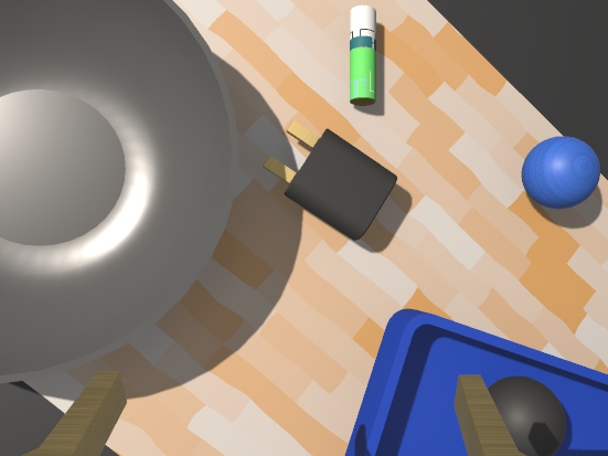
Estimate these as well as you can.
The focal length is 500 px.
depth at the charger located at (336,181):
9.7 inches.
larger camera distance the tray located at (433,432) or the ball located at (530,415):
The tray.
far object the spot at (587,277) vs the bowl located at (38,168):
The spot at (587,277).
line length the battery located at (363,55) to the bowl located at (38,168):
6.7 inches.
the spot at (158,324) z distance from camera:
10.0 inches.
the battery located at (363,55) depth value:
10.3 inches.
